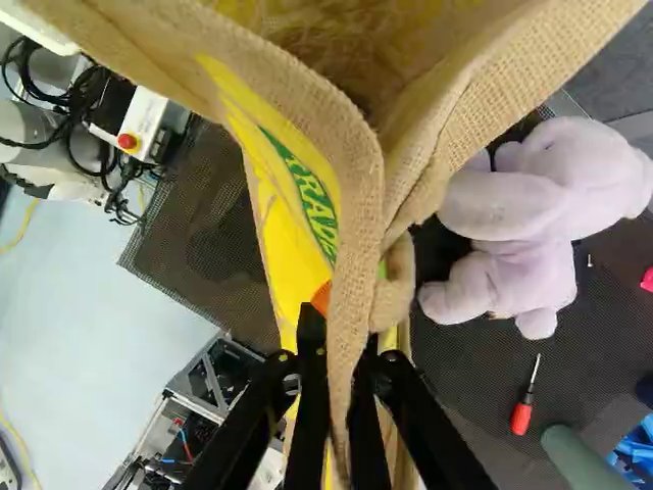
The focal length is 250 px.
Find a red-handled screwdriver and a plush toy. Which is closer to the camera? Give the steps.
Red-handled screwdriver: at (522, 412), depth ≈ 46.8 cm
Plush toy: at (561, 186), depth ≈ 22.2 cm
Compare the depths: 22.2 < 46.8
Closer to the camera: plush toy
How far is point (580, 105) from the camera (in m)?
0.354
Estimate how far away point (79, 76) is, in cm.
53.7
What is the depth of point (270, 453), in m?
0.603
